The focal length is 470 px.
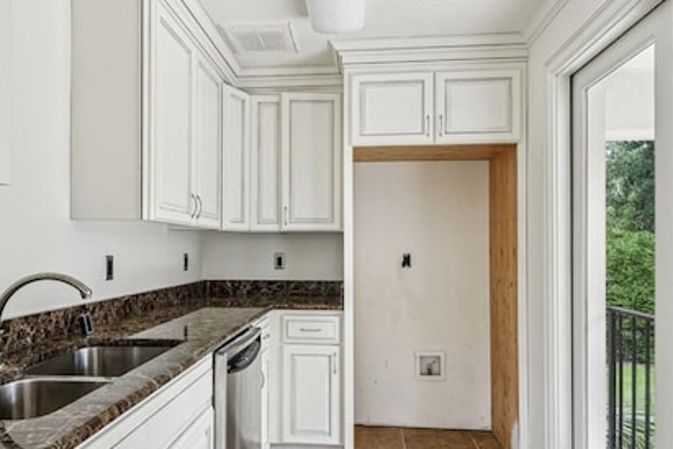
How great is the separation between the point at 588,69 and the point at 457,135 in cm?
81

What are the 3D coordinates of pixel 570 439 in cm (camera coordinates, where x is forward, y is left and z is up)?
(232, -114, -105)

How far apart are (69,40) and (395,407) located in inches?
123

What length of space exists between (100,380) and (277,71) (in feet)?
8.43

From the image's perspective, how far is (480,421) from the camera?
3.50m

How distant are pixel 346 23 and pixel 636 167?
1474mm

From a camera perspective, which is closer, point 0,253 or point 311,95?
point 0,253

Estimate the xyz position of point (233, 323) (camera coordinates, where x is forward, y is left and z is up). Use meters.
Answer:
(2.16, 0.48, -0.46)

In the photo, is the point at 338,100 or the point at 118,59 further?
the point at 338,100

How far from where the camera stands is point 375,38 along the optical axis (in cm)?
287

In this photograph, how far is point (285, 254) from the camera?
3.53 meters

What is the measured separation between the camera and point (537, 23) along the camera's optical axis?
260 cm

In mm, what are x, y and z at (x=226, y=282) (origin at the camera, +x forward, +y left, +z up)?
(3549, 842, -446)

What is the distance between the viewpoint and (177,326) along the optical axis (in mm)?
2056

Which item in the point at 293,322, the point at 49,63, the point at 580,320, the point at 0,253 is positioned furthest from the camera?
the point at 293,322

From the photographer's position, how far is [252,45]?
2.97m

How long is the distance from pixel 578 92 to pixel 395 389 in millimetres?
2369

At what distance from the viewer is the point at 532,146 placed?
2716 mm

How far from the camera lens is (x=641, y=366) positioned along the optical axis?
72.6 inches

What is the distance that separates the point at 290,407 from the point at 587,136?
2.21 meters

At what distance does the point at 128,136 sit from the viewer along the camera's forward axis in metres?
1.98

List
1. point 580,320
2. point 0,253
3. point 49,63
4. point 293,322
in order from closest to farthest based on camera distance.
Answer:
point 0,253, point 49,63, point 580,320, point 293,322

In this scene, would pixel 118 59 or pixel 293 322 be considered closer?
pixel 118 59
